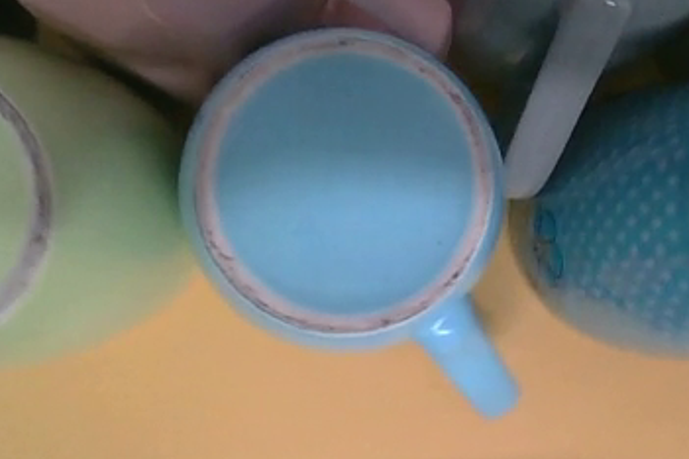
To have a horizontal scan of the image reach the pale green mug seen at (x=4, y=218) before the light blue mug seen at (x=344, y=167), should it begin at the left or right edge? Left
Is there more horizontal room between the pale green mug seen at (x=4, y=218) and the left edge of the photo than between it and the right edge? No
